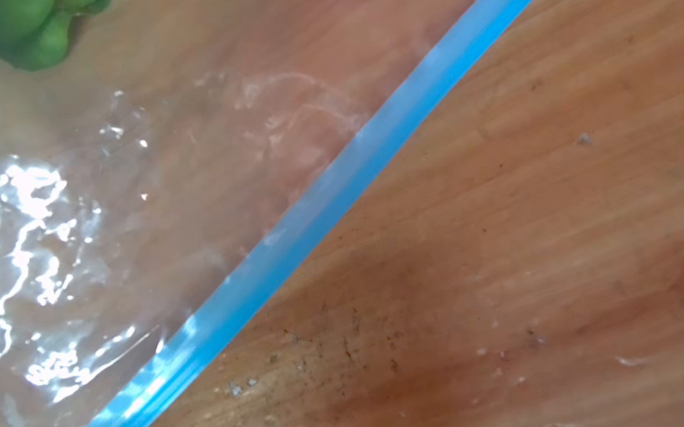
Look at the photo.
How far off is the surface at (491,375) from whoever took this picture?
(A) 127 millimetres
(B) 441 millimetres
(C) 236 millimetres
A
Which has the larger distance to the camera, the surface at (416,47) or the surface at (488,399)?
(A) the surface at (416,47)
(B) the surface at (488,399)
A
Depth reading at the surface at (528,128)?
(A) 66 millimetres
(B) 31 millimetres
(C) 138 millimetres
C
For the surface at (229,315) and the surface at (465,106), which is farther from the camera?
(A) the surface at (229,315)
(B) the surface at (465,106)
B
